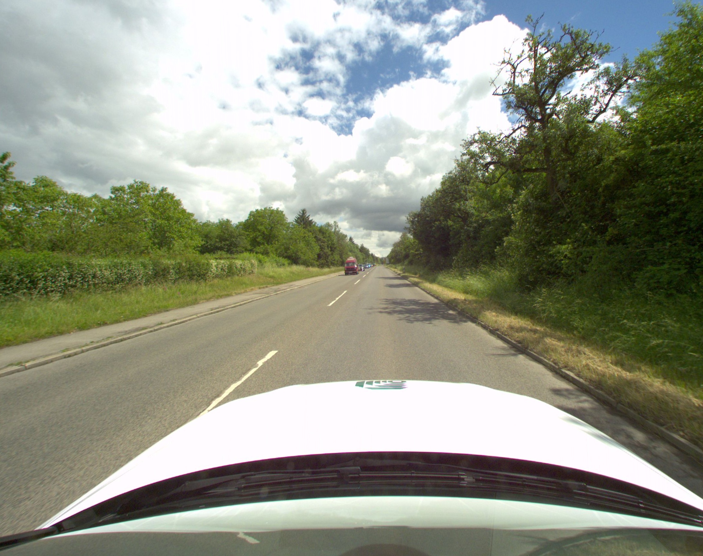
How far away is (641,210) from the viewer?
23.6 ft

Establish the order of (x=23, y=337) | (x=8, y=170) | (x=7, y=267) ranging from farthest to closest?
1. (x=8, y=170)
2. (x=7, y=267)
3. (x=23, y=337)

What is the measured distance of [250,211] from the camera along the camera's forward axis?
69707mm

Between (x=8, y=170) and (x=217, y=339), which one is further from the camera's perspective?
(x=8, y=170)

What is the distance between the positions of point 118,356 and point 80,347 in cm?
146

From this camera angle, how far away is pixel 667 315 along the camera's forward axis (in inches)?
183

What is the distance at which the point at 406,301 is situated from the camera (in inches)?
486

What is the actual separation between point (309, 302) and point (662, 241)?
1140 cm

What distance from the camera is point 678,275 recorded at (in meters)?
6.44

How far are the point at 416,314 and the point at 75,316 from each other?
10145 millimetres

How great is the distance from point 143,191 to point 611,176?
30347 mm

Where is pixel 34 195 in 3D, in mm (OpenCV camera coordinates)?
(-13391, -3506, 14309)

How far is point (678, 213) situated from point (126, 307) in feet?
55.0

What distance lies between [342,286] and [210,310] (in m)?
9.91

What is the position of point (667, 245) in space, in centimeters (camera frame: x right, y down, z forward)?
(741, -74, 669)

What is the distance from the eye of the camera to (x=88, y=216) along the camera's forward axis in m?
17.1

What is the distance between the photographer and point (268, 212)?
70327mm

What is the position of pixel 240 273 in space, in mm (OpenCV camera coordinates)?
(-9558, -473, 28185)

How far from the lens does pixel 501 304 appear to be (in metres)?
10.1

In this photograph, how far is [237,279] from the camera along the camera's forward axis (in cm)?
2578

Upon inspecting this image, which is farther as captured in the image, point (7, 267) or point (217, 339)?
point (7, 267)

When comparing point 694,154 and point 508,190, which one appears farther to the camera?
point 508,190

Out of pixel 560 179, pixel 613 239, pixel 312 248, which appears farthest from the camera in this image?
pixel 312 248
